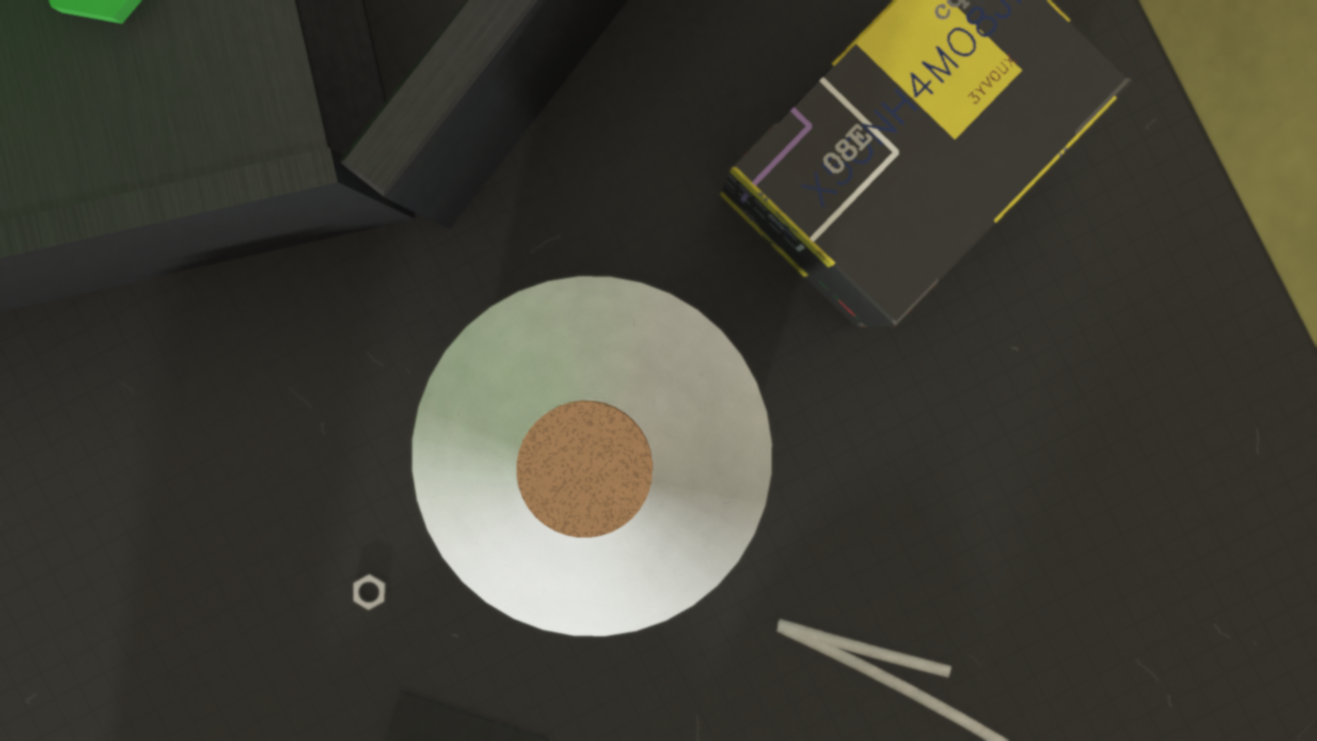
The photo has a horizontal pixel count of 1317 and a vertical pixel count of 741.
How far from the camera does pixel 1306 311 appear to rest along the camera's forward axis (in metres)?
1.880

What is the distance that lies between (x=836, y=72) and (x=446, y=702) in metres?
0.275

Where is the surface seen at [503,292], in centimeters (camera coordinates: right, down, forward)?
(-4.9, -2.5, 100.3)

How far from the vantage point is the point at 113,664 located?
100.5 cm

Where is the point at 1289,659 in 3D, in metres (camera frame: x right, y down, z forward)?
(0.201, 0.092, 1.005)

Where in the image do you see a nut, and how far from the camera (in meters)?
(381, 589), 0.999 meters

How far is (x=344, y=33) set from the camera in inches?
39.12

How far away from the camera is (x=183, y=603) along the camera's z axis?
100.4cm

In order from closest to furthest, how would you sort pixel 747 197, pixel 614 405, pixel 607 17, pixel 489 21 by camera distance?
pixel 614 405
pixel 489 21
pixel 747 197
pixel 607 17

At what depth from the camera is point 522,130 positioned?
98.5 cm

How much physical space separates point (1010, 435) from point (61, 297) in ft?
0.998

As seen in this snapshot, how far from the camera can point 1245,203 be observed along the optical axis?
1.879 m

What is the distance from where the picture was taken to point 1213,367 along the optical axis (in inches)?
39.51

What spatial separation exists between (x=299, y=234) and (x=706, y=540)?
0.793 feet

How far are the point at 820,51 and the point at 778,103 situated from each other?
2.1 centimetres

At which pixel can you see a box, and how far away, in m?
(919, 145), 0.836 m

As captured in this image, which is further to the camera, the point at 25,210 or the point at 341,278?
the point at 341,278

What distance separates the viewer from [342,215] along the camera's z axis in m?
0.901

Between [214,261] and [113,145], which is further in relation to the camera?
[214,261]
